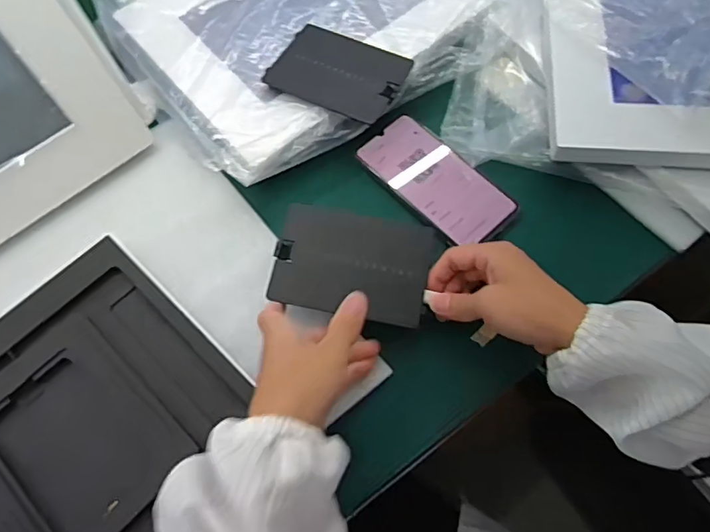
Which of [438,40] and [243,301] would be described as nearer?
[243,301]

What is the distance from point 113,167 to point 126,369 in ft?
0.63

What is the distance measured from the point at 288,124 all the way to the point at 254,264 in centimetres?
12.6

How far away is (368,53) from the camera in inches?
19.36

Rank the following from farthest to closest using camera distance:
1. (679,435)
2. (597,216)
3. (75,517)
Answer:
(597,216) > (75,517) > (679,435)

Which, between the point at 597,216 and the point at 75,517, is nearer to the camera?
the point at 75,517

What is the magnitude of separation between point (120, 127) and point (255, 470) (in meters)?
0.35

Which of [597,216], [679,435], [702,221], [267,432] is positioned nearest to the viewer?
[267,432]

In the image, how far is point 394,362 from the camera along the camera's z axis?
1.363 ft

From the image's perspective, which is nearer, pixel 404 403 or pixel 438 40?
pixel 404 403

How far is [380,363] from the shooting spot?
1.336 feet

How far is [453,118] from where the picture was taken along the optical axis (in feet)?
1.67

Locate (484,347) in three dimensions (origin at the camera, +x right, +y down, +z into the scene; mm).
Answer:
(103, 65, 419)

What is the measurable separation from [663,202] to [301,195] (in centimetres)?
31.3

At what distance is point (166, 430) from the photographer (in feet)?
1.26

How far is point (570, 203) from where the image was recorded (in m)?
0.50

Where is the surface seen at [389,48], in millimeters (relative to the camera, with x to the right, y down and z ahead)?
(33, -206, 500)

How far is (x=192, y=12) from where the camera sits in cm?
53.1

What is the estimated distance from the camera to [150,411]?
39.0 cm

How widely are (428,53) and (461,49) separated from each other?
0.129ft

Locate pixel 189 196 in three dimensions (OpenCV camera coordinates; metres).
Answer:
(-0.151, -0.063, 0.481)

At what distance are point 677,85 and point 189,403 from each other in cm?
45.7

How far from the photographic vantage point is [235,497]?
0.817ft
